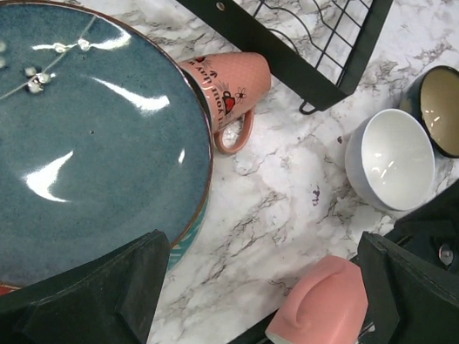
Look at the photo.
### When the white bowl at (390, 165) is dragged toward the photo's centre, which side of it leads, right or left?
left

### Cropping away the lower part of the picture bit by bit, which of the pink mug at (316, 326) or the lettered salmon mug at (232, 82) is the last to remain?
the lettered salmon mug

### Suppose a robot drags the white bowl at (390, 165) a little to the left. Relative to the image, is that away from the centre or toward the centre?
toward the centre

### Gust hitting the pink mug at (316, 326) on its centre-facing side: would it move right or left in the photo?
right

